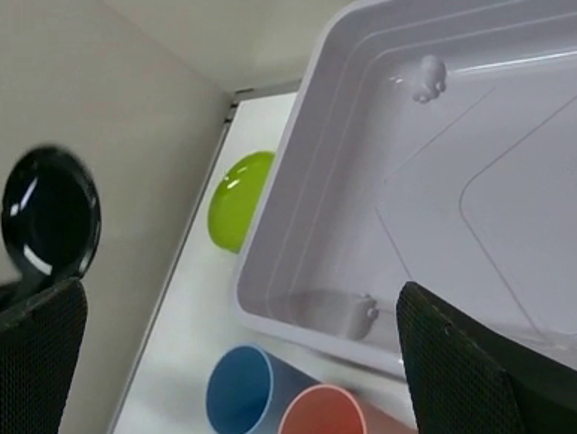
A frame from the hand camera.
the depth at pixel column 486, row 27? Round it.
around 61 cm

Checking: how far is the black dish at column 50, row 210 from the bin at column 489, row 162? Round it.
around 44 cm

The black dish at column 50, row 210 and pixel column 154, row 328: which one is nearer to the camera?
the black dish at column 50, row 210

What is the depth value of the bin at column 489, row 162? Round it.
around 59 cm

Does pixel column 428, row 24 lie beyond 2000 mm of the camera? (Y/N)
N

